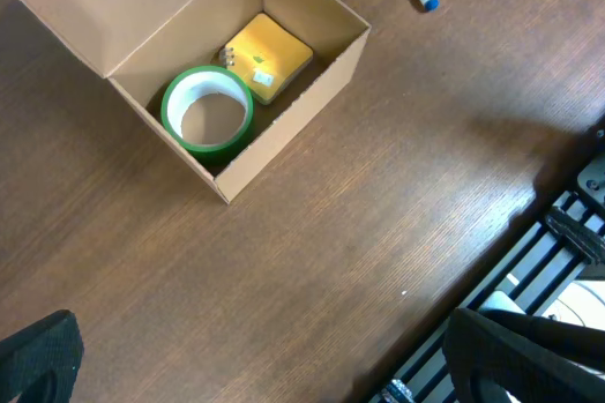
sideways move to the green tape roll	left: 6.3 cm
fingertips to the box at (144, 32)	30.9 cm
EE-frame vertical error the green tape roll	up: 0.9 cm
